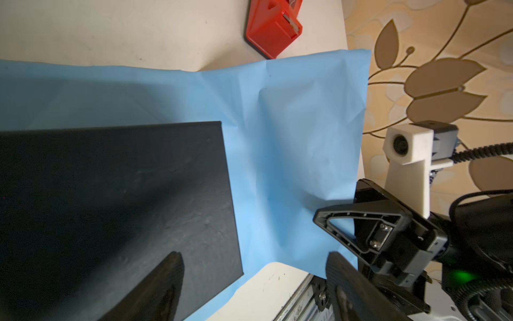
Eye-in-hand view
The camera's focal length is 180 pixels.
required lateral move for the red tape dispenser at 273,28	right
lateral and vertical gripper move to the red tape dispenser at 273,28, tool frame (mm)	26 to the right / 128 up
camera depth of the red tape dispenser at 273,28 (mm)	237
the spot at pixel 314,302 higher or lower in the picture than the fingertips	lower
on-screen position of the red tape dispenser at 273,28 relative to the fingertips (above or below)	above
